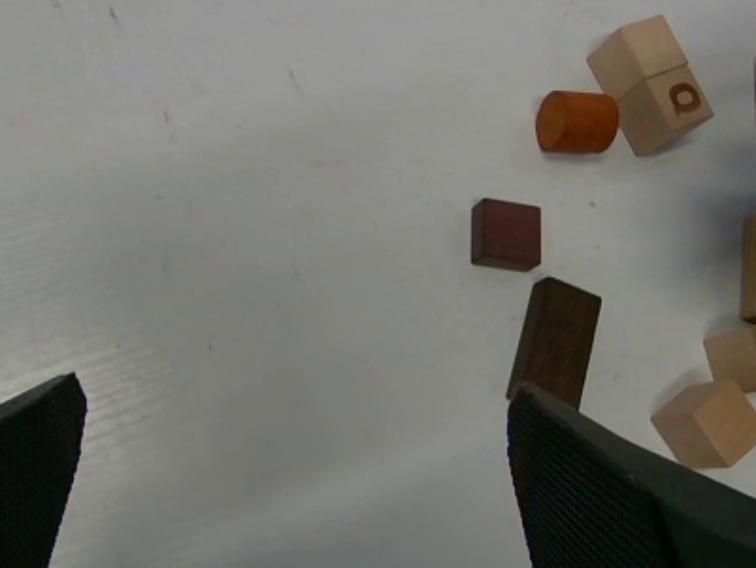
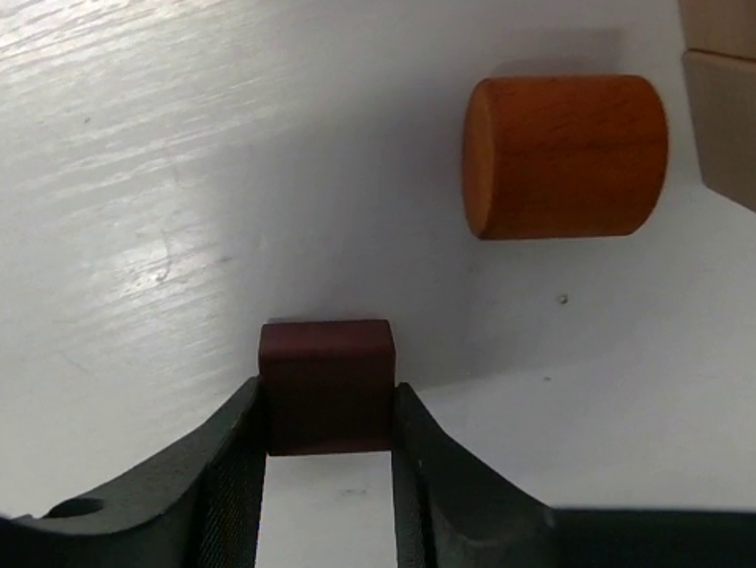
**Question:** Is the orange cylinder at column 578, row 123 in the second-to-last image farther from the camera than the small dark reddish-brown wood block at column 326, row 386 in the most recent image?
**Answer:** Yes.

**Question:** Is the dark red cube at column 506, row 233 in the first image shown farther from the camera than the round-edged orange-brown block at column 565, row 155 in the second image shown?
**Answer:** Yes.

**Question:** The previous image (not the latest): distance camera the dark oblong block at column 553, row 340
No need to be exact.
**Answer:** Approximately 33cm.

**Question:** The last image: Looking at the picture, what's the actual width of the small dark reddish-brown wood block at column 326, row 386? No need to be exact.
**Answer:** Approximately 3cm.

